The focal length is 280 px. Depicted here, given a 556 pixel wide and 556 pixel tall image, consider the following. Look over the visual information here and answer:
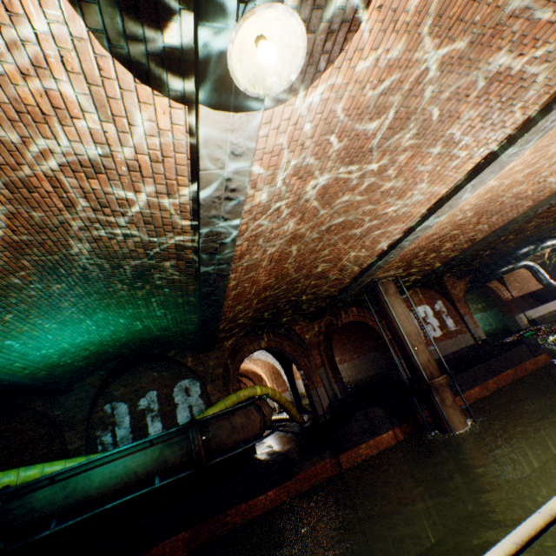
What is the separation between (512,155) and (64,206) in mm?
6823

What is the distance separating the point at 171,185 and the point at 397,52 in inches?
111

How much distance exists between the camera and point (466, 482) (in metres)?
9.12

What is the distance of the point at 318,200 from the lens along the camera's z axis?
491 cm

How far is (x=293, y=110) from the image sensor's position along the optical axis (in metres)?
2.88

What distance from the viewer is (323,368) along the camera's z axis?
43.5 feet

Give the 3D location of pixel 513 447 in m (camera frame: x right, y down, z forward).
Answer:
(9.89, 7.12, 11.66)

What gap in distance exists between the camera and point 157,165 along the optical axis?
292 centimetres

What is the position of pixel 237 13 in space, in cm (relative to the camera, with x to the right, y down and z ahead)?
(-26, -171, 179)

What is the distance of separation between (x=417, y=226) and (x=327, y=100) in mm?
4453

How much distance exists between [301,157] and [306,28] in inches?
59.0

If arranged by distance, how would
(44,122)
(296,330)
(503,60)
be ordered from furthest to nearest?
(296,330) > (503,60) > (44,122)

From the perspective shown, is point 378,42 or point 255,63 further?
point 378,42

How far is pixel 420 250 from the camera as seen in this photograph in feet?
32.8

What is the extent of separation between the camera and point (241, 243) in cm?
483

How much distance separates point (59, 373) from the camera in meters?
8.23

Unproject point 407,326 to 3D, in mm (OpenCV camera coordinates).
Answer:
(4989, 1852, 10680)

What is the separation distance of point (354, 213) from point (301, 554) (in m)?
10.2

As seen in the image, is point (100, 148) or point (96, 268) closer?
point (100, 148)

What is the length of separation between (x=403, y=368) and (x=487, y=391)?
139 inches

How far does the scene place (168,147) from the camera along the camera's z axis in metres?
2.74

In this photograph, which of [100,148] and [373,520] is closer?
[100,148]

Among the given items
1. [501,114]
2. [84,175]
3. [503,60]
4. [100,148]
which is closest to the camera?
[100,148]
